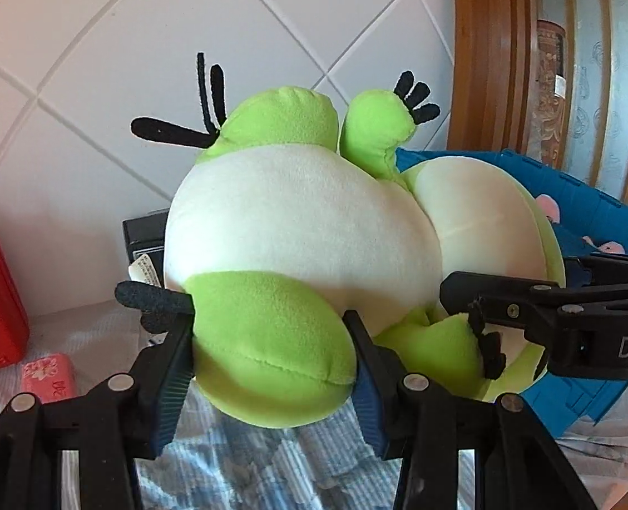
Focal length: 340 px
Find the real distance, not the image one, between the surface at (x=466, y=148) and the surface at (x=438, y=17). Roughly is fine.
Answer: 41 cm.
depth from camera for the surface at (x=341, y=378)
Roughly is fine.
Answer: 9 cm.
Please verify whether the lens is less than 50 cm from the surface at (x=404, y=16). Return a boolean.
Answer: False
